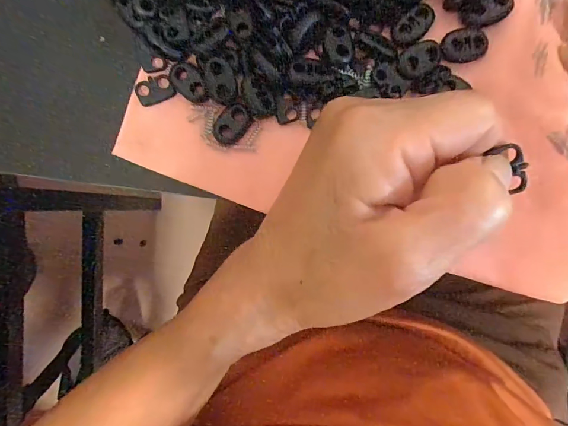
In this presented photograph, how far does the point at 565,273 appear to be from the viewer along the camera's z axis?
0.17m

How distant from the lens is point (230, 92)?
17.6cm

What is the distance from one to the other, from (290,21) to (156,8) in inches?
2.50

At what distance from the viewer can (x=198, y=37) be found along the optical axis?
17.4 centimetres

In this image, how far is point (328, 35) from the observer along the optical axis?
0.17 m

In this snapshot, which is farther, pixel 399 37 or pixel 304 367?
pixel 304 367

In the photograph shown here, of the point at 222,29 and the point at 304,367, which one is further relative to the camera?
the point at 304,367

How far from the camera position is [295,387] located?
254 millimetres

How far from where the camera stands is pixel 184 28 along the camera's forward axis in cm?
17.3

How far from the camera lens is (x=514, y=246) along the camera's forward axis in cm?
17.6

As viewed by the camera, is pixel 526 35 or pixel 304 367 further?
pixel 304 367

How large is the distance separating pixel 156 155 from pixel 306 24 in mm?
95

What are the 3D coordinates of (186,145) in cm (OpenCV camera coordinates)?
(-4.9, -3.4, 18.2)

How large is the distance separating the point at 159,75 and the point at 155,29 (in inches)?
0.79

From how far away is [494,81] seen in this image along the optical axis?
0.17 metres

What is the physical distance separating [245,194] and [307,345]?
0.476 ft

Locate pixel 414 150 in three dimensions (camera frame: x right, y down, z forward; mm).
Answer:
(39, -19, 108)

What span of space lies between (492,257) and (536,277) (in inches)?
0.90

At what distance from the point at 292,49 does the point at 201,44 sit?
1.70 inches

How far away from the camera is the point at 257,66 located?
0.17 meters

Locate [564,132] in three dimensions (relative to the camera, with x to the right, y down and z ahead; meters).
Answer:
(0.133, -0.038, 0.173)
